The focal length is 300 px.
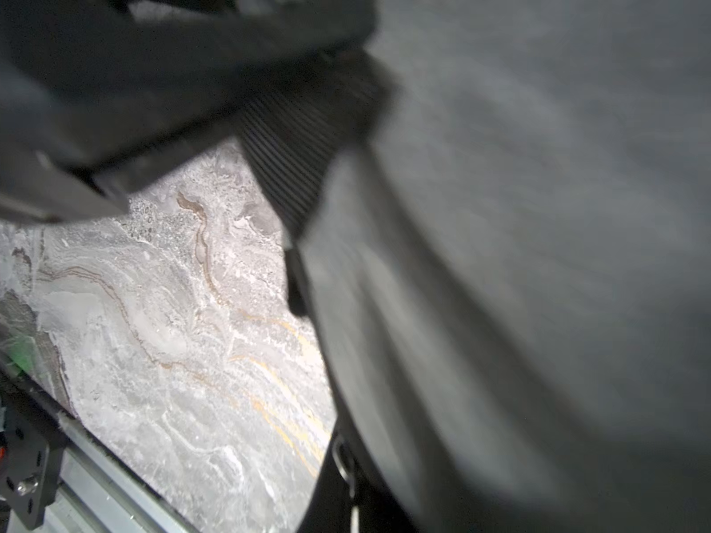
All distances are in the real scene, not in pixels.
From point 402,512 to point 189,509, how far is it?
176 mm

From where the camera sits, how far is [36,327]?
261mm

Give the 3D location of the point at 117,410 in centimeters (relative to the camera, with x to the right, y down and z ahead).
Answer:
(-16.1, 9.1, 20.7)

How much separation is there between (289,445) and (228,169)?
144 millimetres

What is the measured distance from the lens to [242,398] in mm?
162

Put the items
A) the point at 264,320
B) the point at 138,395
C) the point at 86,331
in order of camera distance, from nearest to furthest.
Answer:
the point at 264,320 → the point at 138,395 → the point at 86,331

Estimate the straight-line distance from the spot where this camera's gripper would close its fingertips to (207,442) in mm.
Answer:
123

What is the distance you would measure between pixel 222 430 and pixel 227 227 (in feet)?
0.345

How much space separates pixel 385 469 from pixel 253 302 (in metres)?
0.114

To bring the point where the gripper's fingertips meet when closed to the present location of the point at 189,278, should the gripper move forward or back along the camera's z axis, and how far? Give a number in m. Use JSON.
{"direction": "forward", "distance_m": 0.089}

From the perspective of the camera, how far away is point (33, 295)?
26.6 cm

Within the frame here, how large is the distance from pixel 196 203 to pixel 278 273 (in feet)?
0.248

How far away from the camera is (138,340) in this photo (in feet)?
0.663

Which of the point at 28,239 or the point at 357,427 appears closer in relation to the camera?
the point at 357,427

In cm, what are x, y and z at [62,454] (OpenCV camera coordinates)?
(-21.8, 13.1, 22.8)

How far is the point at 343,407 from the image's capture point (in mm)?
91

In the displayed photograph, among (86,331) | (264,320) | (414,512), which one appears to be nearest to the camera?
(414,512)

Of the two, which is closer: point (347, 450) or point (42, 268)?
point (347, 450)

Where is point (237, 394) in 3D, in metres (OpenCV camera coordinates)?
(-0.063, 0.064, 0.164)

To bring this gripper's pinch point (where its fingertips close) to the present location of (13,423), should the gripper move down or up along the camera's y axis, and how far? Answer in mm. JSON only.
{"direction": "down", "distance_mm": 64}

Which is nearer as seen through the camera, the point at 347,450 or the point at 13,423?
the point at 347,450

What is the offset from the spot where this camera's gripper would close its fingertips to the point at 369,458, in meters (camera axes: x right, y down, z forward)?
(0.001, -0.006, -0.022)

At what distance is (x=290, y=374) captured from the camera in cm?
15.0

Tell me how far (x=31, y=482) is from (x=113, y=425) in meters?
0.081

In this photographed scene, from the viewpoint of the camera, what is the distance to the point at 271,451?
153 mm

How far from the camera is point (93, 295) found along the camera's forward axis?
22.8cm

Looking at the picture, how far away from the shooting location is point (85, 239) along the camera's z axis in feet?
0.779
